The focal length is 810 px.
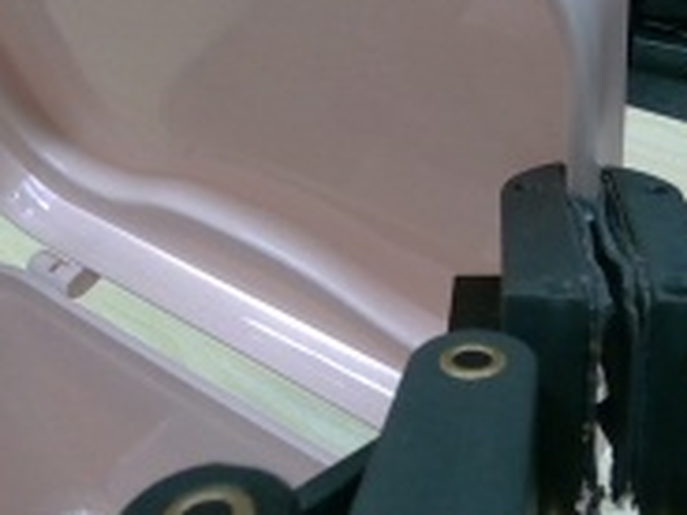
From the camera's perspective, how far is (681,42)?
6.357 feet

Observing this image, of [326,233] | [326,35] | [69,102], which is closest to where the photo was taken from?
[326,35]

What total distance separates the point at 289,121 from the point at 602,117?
105mm

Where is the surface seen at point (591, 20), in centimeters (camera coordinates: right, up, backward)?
(2.8, 2.7, -8.6)

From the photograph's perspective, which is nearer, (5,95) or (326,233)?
(326,233)

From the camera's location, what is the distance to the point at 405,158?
16.6cm

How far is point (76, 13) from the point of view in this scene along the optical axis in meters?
0.21

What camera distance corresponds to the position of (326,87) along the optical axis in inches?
6.65

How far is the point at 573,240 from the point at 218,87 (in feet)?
0.43

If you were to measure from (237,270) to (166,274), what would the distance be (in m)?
0.03

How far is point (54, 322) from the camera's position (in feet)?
0.90

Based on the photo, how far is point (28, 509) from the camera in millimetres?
346

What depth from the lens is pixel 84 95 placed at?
239 millimetres

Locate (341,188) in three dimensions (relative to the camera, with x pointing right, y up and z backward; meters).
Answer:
(0.000, 0.016, -0.191)

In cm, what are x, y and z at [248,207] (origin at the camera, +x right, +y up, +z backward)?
(-2.4, 1.4, -22.4)

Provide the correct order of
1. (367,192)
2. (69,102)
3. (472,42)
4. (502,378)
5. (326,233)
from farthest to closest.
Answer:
(69,102) → (326,233) → (367,192) → (472,42) → (502,378)

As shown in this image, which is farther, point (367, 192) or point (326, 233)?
point (326, 233)

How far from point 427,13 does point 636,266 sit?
62 millimetres

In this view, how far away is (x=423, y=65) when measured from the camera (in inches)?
5.38

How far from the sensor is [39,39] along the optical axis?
0.754 feet

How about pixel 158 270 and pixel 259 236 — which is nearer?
pixel 259 236

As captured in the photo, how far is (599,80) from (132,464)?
25.6 cm
